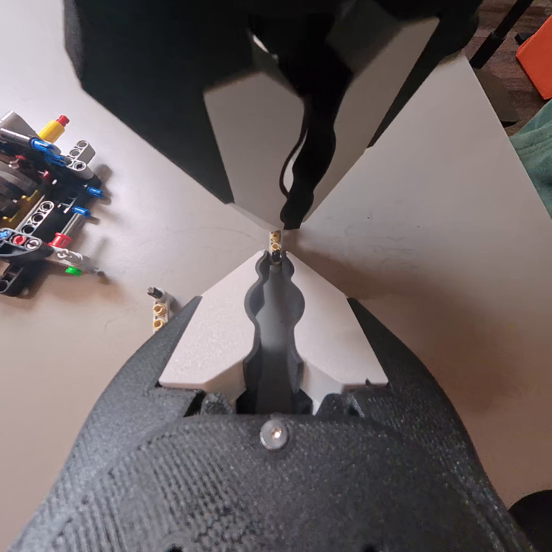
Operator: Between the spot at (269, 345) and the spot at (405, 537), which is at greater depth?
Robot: the spot at (269, 345)
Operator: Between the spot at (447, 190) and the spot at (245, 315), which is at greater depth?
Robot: the spot at (447, 190)
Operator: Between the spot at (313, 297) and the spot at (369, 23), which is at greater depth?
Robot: the spot at (313, 297)
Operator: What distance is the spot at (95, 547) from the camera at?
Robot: 3.7 centimeters
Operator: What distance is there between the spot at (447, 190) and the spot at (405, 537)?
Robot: 22.5 centimeters
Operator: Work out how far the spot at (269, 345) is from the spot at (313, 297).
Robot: 5.9 centimeters
